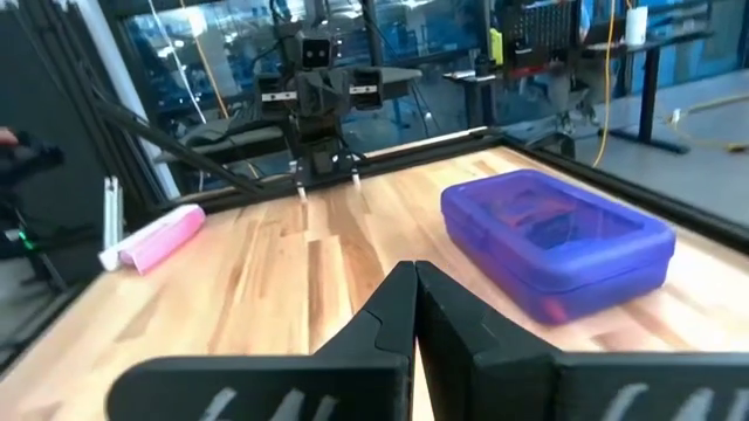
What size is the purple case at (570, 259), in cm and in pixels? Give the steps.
True size ≈ 22.2 cm
Edges: (442, 207), (649, 291)
Apparent size = √((649 − 442)² + (291 − 207)²) = 223 px
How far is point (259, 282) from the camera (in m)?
0.46
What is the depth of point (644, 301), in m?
0.32
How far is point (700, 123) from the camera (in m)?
3.10
